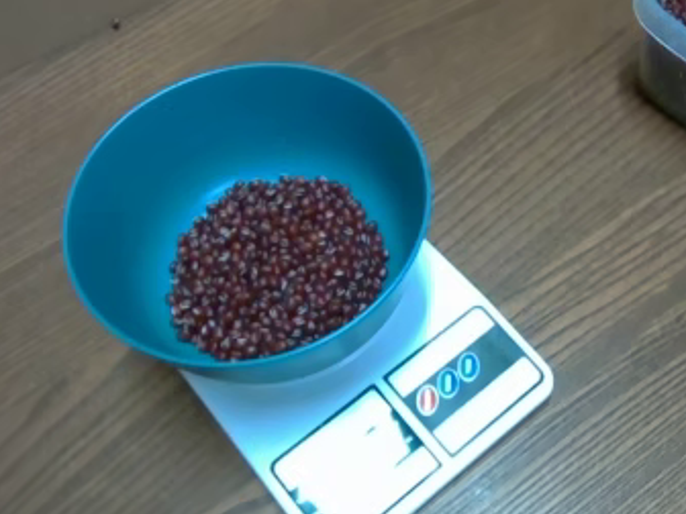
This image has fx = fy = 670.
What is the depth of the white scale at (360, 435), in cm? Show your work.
Real size ~ 15.2 cm
Opposite edges: (258, 475), (484, 297)
Apparent size = sqrt((484 - 258)**2 + (475 - 297)**2) = 288 px
Distance = focal length * real size / apparent size = 670 * 15.2 / 288 = 35.4 cm
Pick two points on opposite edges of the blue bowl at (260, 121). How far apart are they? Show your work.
Real size ~ 15.8 cm
Opposite edges: (93, 148), (398, 282)
Apparent size = sqrt((398 - 93)**2 + (282 - 148)**2) = 333 px
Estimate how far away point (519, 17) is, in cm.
49.5
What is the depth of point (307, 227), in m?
0.357
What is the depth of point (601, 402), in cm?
36.3
